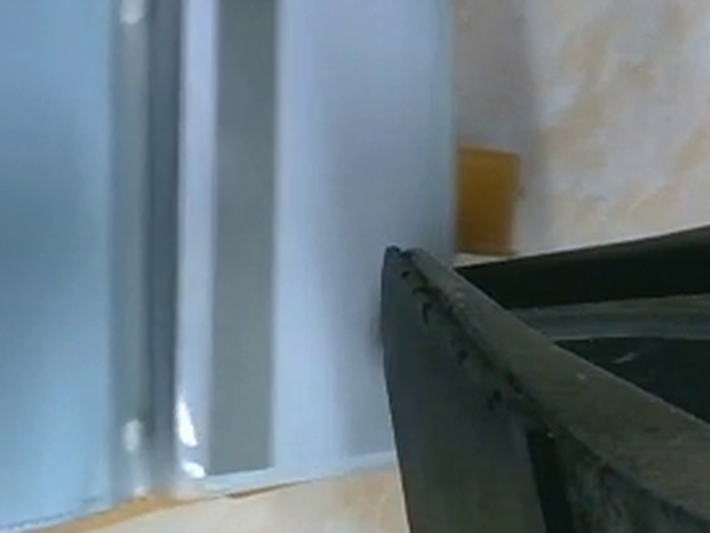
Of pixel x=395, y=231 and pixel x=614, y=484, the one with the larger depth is pixel x=395, y=231.
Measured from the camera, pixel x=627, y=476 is 8cm away.
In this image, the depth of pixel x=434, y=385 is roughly 13cm.
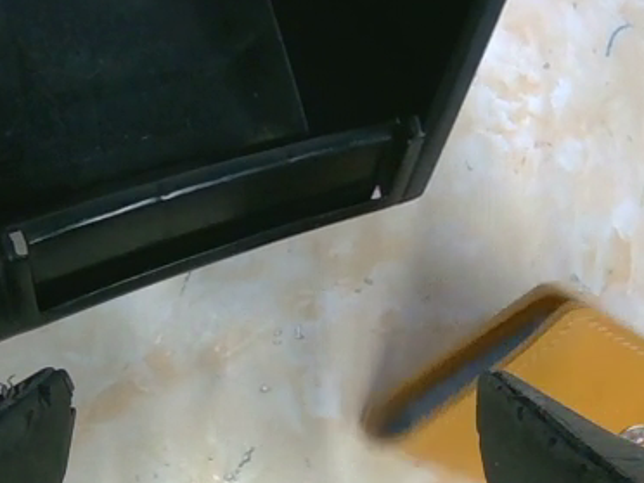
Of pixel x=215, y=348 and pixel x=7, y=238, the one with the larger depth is pixel x=215, y=348.
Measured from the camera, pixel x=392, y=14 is 19cm away.
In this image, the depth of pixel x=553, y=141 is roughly 27cm.
